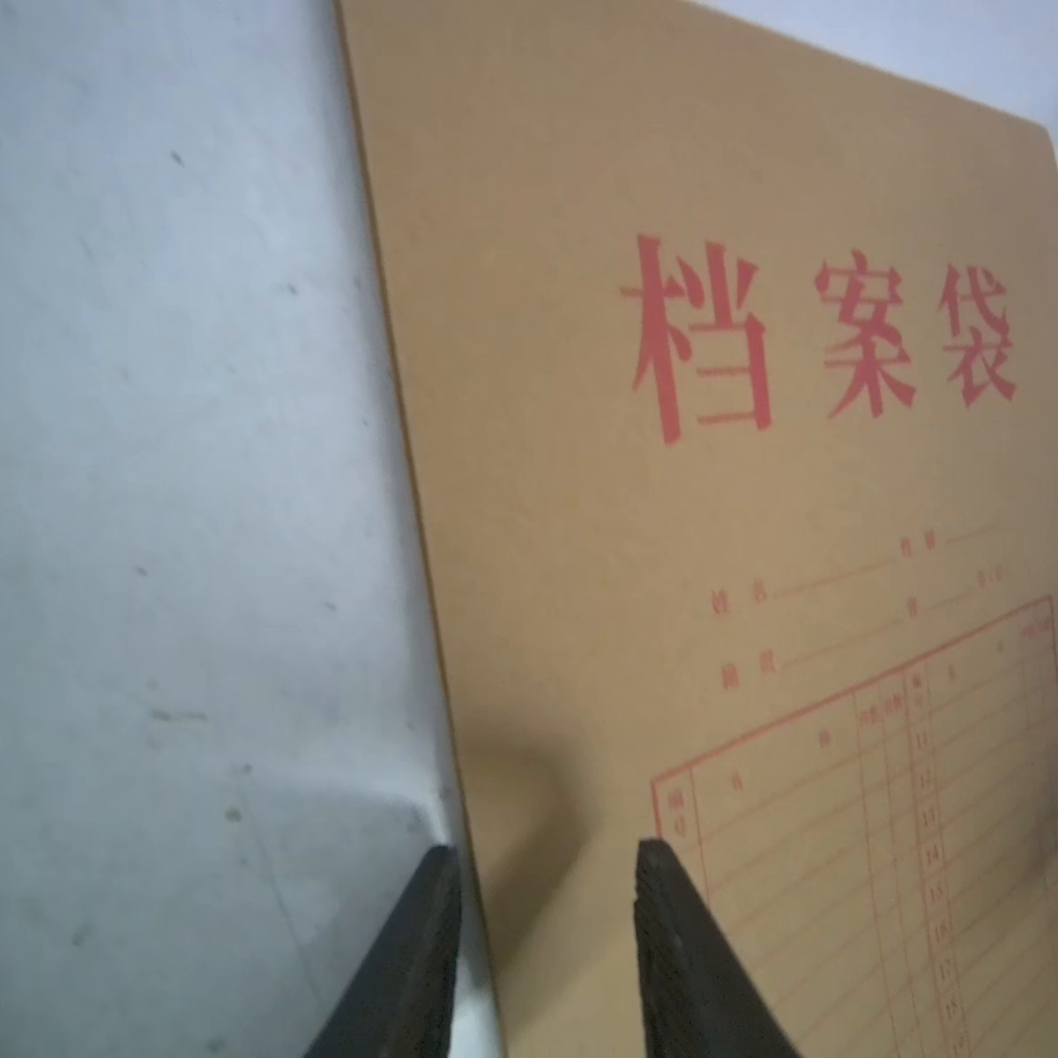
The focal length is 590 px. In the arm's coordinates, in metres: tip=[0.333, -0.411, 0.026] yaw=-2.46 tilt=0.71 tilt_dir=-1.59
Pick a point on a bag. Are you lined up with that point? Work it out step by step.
Bag: at (792, 551)
Spot straight below the gripper: (505, 850)
Gap right in the picture ~ 0.070 m
Gap up in the picture ~ 0.049 m
Picture right, in the arm's axes = (cos(yaw), sin(yaw)) = (cos(-2.46), sin(-2.46)) = (-0.777, -0.630)
Picture up, in the arm's axes = (-sin(yaw), cos(yaw)) = (0.630, -0.777)
Move = gap right * picture right + gap up * picture up = 0.070 * (-0.777, -0.630) + 0.049 * (0.630, -0.777) = (-0.024, -0.082) m
Target = tip + move = (0.333, -0.411) + (-0.024, -0.082) = (0.309, -0.493) m
Distance to move = sqrt((-0.024)**2 + (-0.082)**2) = 0.085 m
Lined up (within 0.02 m)? 0.085 >= 0.02, so no
